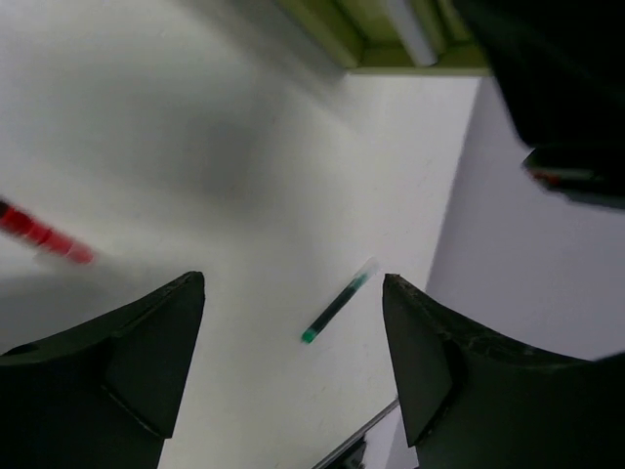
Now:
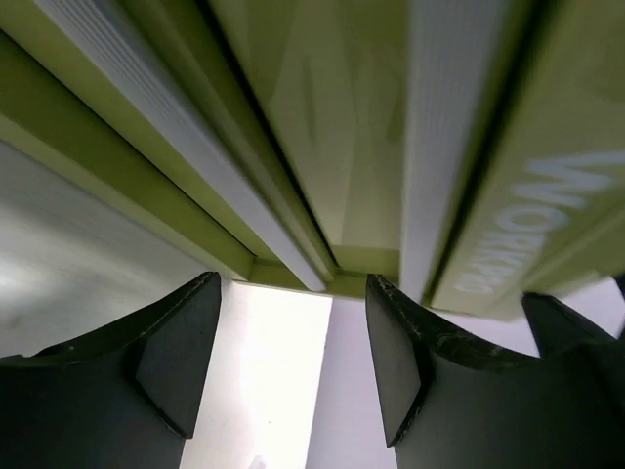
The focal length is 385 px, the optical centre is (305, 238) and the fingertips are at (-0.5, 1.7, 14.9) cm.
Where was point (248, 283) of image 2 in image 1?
[359, 70]
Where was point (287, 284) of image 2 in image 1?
[396, 64]
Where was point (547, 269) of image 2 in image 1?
out of view
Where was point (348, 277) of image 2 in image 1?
[460, 47]
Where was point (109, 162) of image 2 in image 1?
out of view
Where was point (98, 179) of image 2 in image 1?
out of view
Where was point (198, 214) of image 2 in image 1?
out of view
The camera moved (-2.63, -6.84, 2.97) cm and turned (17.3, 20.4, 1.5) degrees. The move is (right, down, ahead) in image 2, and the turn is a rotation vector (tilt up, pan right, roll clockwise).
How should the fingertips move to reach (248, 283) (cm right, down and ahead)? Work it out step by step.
In image 1: (359, 70)
Lens distortion: small
Without the rotation = (359, 70) rotated by (-17.3, -20.4, -1.5) degrees = (218, 196)
Parallax in y = 196 - 283 = -87 px
Pixels from centre = 196 - 238 = -42 px
Depth = (focal length × move down - pixels from centre × move ahead) / parallax = (385 × (-6.84) - (-42) × 2.97) / (-87) = (-2633.4 - (-124.74)) / (-87) = -2508.66 / (-87) = 28.8 cm
Right of the camera = (x - centre x) × depth / focal length = (248 - 305) × 28.8 / 385 = -4.3 cm
Down from the camera = (y - centre y) × depth / focal length = (283 - 238) × 28.8 / 385 = 3.4 cm
Offset = (right, down, depth) - fingertips = (-4.3, 3.4, 28.8) - (-0.5, 1.7, 14.9) = (-3.8, 1.7, 13.9) cm
Between the fingers? no
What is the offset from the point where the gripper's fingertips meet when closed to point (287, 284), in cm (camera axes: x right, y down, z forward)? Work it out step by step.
In image 1: (396, 64)
Lens distortion: small
Without the rotation = (396, 64) rotated by (-17.3, -20.4, -1.5) degrees = (252, 193)
Parallax in y = 193 - 284 = -91 px
Pixels from centre = 193 - 238 = -45 px
Depth = (focal length × move down - pixels from centre × move ahead) / parallax = (385 × (-6.84) - (-45) × 2.97) / (-91) = (-2633.4 - (-133.65)) / (-91) = -2499.75 / (-91) = 27.5 cm
Right of the camera = (x - centre x) × depth / focal length = (287 - 305) × 27.5 / 385 = -1.3 cm
Down from the camera = (y - centre y) × depth / focal length = (284 - 238) × 27.5 / 385 = 3.3 cm
Offset = (right, down, depth) - fingertips = (-1.3, 3.3, 27.5) - (-0.5, 1.7, 14.9) = (-0.8, 1.6, 12.6) cm
Between the fingers? no
